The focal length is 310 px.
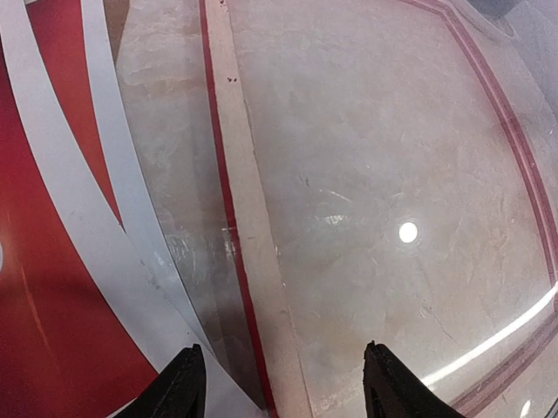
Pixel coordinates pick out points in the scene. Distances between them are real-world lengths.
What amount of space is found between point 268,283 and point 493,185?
8.94 inches

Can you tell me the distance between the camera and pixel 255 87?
18.5cm

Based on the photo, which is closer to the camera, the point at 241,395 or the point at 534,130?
the point at 241,395

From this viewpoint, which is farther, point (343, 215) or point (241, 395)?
point (343, 215)

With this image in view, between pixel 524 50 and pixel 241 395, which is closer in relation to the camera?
pixel 241 395

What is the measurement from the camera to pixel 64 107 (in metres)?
0.138

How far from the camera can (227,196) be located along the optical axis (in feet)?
0.518

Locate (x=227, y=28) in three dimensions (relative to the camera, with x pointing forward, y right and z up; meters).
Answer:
(0.195, -0.037, 0.131)

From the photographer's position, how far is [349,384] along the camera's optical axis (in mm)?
146

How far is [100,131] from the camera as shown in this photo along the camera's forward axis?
143 mm

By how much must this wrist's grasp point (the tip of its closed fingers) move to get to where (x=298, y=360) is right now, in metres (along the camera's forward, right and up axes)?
(0.048, 0.008, -0.025)

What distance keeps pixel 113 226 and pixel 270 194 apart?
0.083m

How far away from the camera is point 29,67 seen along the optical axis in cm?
13.6

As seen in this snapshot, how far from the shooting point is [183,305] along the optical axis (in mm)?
133

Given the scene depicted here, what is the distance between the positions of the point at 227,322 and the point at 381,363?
0.082 meters

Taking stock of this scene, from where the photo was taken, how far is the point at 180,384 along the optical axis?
2.78 inches

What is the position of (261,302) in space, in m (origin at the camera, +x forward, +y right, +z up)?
(0.146, -0.009, -0.045)

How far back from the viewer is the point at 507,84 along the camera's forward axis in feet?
1.076

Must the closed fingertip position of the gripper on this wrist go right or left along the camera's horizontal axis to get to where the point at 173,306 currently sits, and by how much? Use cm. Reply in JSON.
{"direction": "left", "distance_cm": 4.9}

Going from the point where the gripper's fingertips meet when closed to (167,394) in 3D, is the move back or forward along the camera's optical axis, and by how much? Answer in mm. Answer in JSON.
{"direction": "back", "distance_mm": 30}

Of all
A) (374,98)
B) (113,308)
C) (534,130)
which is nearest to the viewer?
(113,308)

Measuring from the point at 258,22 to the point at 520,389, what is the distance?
1.254 feet

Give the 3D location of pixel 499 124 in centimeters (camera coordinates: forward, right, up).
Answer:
(27.6, 24.6, 9.5)

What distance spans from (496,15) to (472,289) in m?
0.506

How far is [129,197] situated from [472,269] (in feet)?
0.761

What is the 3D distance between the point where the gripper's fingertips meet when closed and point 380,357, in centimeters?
3.2

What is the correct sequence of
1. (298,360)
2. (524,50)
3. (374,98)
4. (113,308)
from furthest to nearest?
(524,50), (374,98), (298,360), (113,308)
